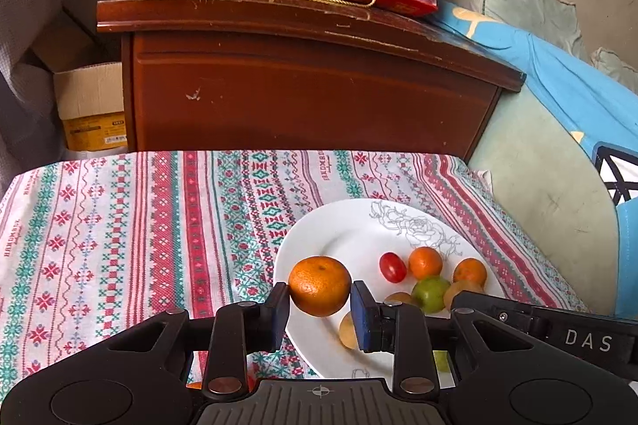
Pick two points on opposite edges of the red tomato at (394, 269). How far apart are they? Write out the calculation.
Actual size ≈ 2.6 cm
Edge pixels: (381, 256), (403, 279)
Apparent size = √((403 - 381)² + (279 - 256)²) = 32 px
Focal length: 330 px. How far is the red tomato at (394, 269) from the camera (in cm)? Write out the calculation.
Distance from the camera = focal length · actual size / apparent size = 330 · 2.6 / 32 = 26.8 cm
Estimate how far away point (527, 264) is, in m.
0.31
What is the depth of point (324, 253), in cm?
26.6
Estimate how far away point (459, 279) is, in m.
0.26
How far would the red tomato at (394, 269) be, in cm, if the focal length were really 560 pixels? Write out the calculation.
Distance from the camera = focal length · actual size / apparent size = 560 · 2.6 / 32 = 45.5 cm
